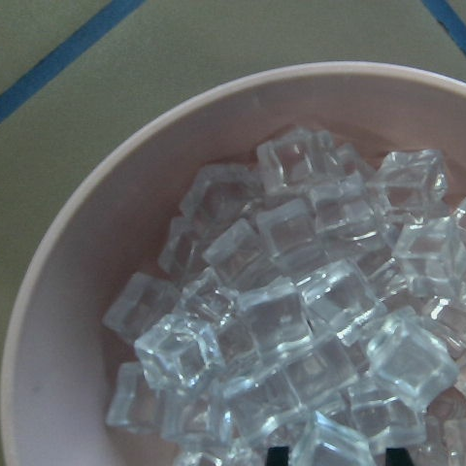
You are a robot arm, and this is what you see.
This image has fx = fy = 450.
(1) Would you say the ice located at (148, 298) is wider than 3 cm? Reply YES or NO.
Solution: NO
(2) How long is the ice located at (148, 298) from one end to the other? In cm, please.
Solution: about 3 cm
